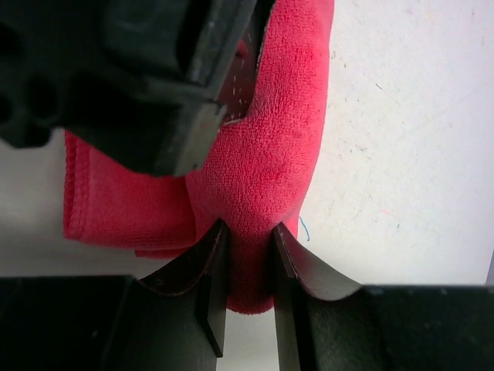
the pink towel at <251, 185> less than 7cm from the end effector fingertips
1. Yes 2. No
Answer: 1
